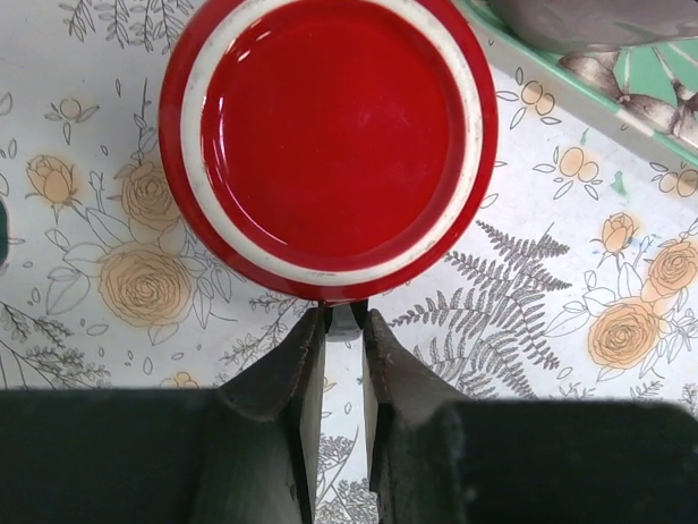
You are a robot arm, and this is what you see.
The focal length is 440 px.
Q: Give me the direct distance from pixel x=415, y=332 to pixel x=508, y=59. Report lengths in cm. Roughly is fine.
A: 13 centimetres
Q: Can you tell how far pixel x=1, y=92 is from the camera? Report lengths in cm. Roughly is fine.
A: 17 centimetres
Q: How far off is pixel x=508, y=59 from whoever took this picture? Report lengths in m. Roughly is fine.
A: 0.18 metres
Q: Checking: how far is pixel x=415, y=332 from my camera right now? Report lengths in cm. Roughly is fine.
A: 22 centimetres
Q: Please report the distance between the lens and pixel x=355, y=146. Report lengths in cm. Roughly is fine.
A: 10 centimetres
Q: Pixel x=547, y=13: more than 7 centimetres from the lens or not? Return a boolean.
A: true
